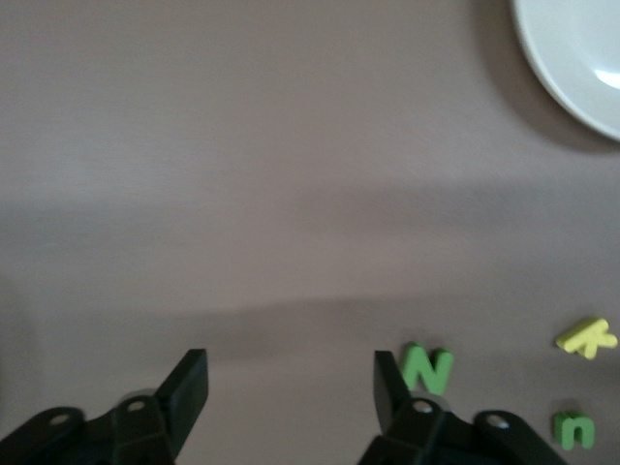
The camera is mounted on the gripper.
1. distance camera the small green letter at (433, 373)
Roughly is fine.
Somewhere near 250 millimetres.
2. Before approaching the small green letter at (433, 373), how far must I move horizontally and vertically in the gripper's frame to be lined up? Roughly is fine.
The gripper should go 91 millimetres right and 37 millimetres down.
